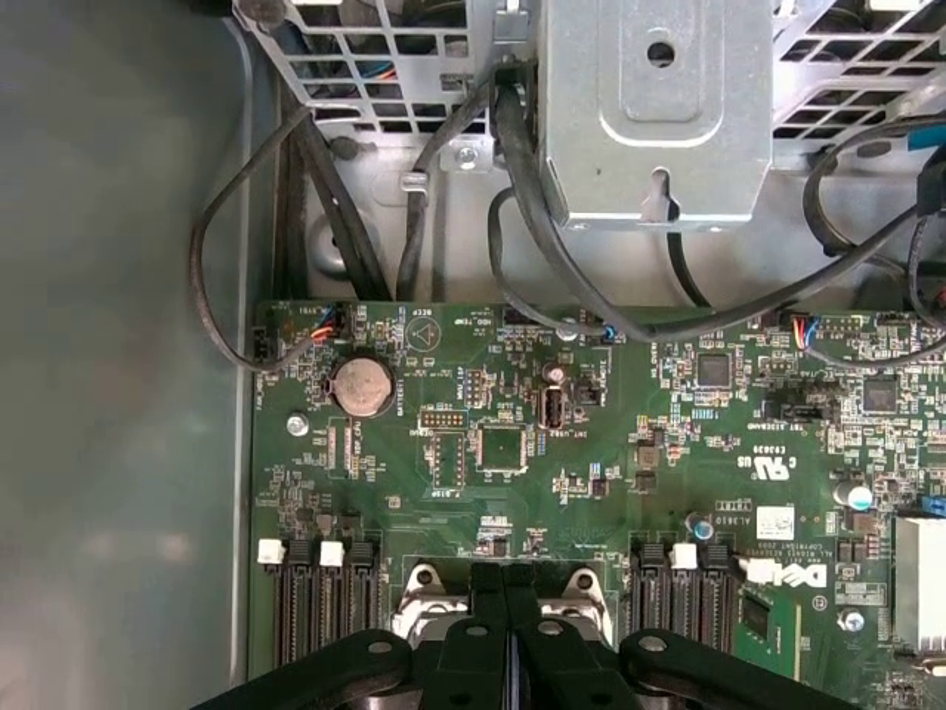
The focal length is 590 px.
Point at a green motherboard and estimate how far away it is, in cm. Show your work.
Pixel: (448, 437)
Endpoints: (253, 486), (897, 516)
Size in pixels = √((897 − 253)² + (516 − 486)²) = 645 px
Physical size ≈ 22.6 cm
Depth = focal length × physical size ÷ size in pixels = 590 × 22.6 ÷ 645 = 20.7 cm
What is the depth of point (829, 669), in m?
0.20
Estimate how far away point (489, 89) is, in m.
0.15
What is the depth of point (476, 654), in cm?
10.1
